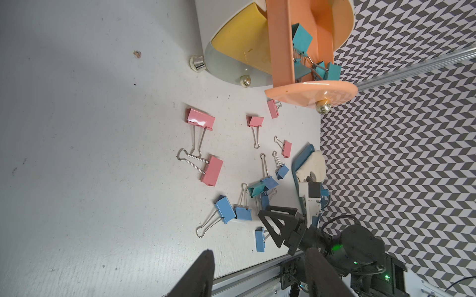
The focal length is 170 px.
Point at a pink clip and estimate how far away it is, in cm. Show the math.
Pixel: (199, 119)
Opposite edges: (187, 114), (213, 123)
Apparent size = √((213 - 187)² + (123 - 114)²) = 28 px
Actual size ≈ 5.2 cm
Depth = focal length · actual size / apparent size = 170 · 5.2 / 28 = 31.6 cm
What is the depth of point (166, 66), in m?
0.283
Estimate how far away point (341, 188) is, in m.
0.823
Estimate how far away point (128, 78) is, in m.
0.240
